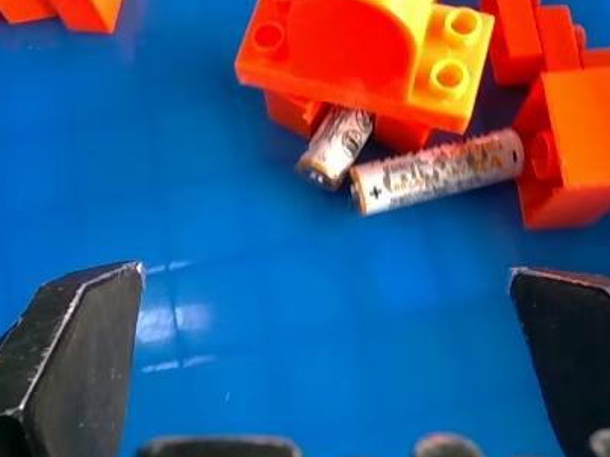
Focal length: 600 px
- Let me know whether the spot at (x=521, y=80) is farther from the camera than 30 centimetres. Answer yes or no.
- no
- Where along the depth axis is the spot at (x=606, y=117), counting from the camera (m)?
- It's about 0.150 metres away.
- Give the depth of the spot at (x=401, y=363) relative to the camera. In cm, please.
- Roughly 15.5 centimetres.
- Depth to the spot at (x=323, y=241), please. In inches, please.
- 6.5 inches or so.
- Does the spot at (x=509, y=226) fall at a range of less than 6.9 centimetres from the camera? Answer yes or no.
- no
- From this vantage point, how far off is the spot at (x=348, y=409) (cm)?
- Its depth is about 15.0 centimetres.
